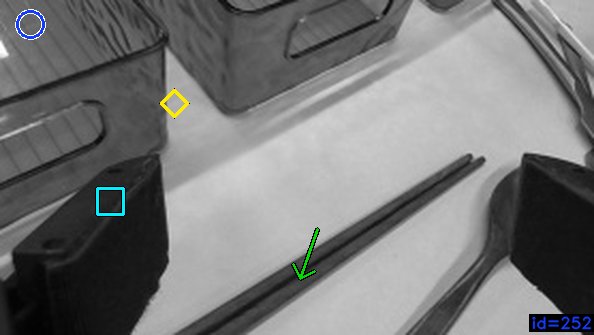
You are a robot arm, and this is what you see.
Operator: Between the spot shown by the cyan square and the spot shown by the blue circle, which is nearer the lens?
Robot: The spot shown by the cyan square
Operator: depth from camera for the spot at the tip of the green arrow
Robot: 22.3cm
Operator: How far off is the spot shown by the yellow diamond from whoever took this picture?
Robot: 26.6cm
